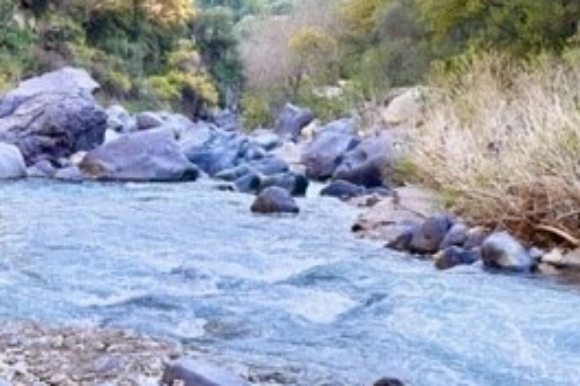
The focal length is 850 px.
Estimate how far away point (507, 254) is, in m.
5.598
